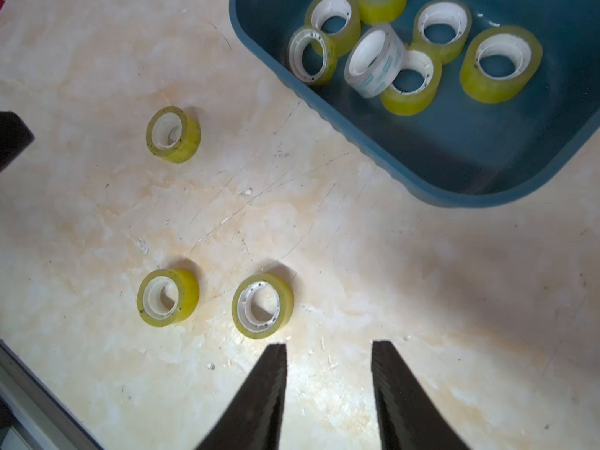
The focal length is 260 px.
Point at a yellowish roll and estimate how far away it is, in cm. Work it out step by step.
Position in the image: (174, 130)
Edge pixels: (151, 119), (195, 152)
Size in pixels = √((195 - 151)² + (152 - 119)²) = 55 px
True size ≈ 5.3 cm
Distance from the camera = focal length · true size / size in pixels = 260 · 5.3 / 55 = 25.1 cm
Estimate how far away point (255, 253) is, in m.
0.229
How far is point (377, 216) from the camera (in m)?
0.212
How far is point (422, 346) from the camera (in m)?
0.189
